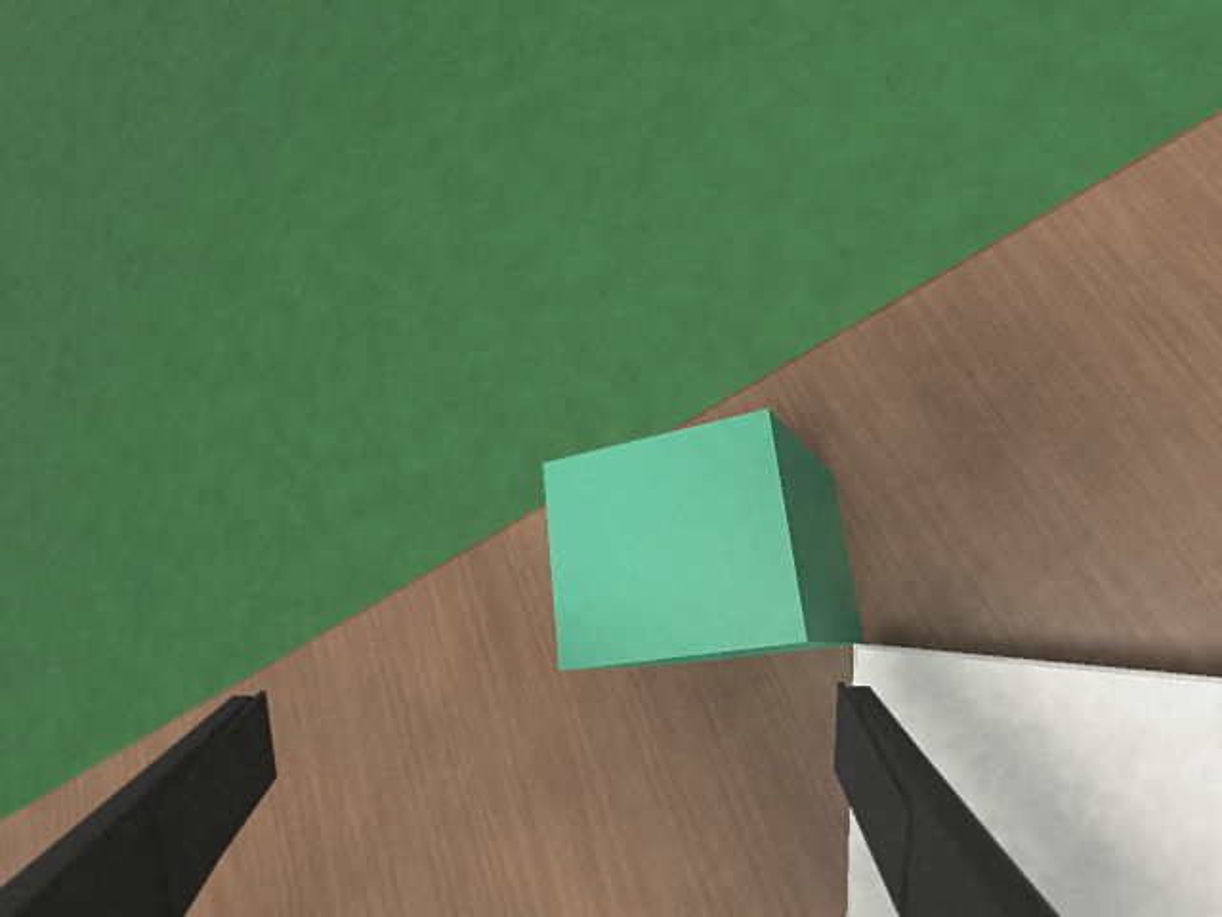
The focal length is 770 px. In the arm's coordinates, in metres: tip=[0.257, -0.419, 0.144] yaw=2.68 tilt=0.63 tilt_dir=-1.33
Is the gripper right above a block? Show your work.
Block: pixel (697, 549)
Going straight down, the gripper lands at: (767, 690)
Error right in the picture ~ 0.005 m (as if seen from straight overhead; perspective puts the point's pixel left of the landing spot)
Error up in the picture ~ 0.027 m
Picture right, in the arm's axes = (cos(yaw), sin(yaw)) = (cos(2.68), sin(2.68)) = (-0.895, 0.445)
Picture up, in the arm's axes = (-sin(yaw), cos(yaw)) = (-0.445, -0.895)
Move = error right * picture right + error up * picture up = 0.005 * (-0.895, 0.445) + 0.027 * (-0.445, -0.895) = (-0.016, -0.022) m
Target = tip + move = (0.257, -0.419) + (-0.016, -0.022) = (0.241, -0.441) m
Distance to move = sqrt((-0.016)**2 + (-0.022)**2) = 0.027 m
Lined up (within 0.02 m)? 0.027 >= 0.02, so no
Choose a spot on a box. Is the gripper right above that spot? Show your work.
Box: pixel (1066, 774)
Going straight down, the gripper lands at: (767, 690)
Error right in the picture ~ 0.060 m
Error up in the picture ~ -0.013 m
Picture right, in the arm's axes = (cos(yaw), sin(yaw)) = (cos(2.68), sin(2.68)) = (-0.895, 0.445)
Picture up, in the arm's axes = (-sin(yaw), cos(yaw)) = (-0.445, -0.895)
Move = error right * picture right + error up * picture up = 0.060 * (-0.895, 0.445) + (-0.013) * (-0.445, -0.895) = (-0.048, 0.038) m
Target = tip + move = (0.257, -0.419) + (-0.048, 0.038) = (0.209, -0.381) m
Distance to move = sqrt((-0.048)**2 + 0.038**2) = 0.061 m
Lined up (within 0.02 m)? 0.061 >= 0.02, so no
